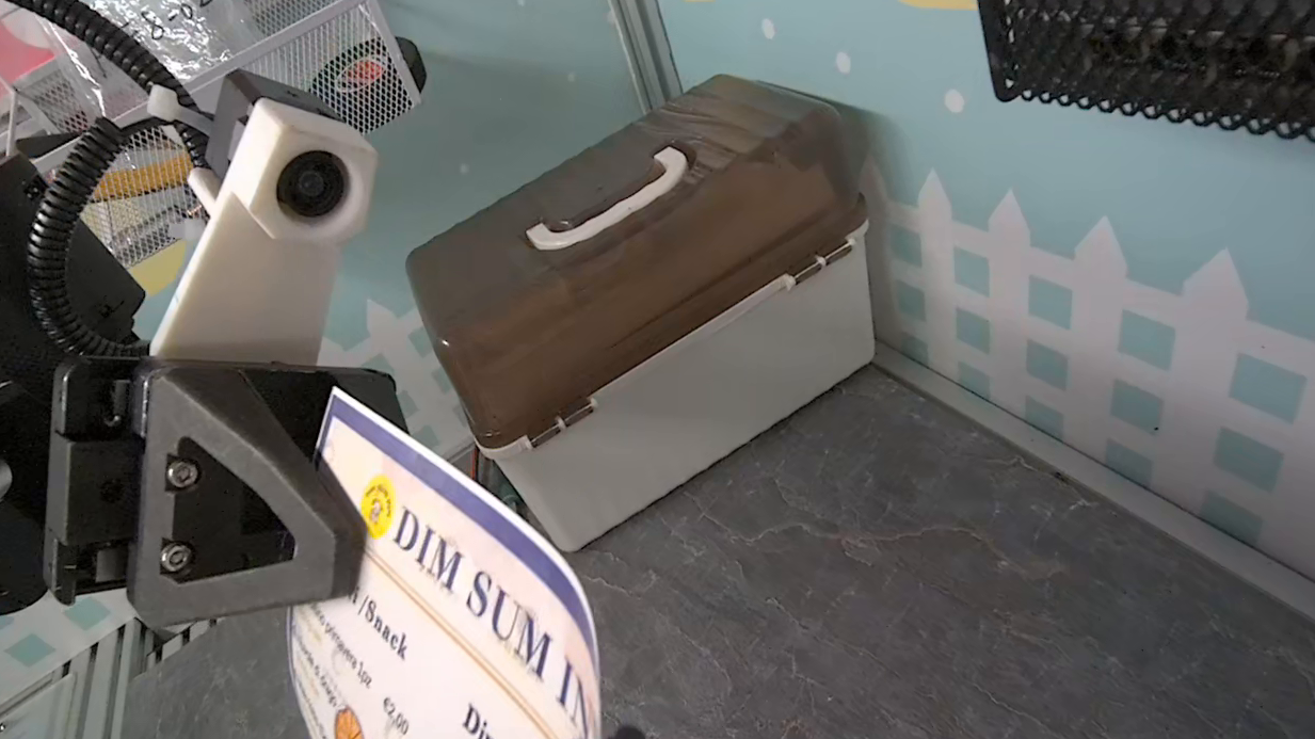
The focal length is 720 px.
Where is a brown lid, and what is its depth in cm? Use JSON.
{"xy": [543, 316], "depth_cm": 47.7}
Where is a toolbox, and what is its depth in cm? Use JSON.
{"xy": [643, 307], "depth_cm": 50.0}
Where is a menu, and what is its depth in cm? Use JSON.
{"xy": [444, 667], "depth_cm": 13.3}
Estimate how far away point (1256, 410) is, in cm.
38.4
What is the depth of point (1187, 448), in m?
0.433
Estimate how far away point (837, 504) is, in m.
0.526
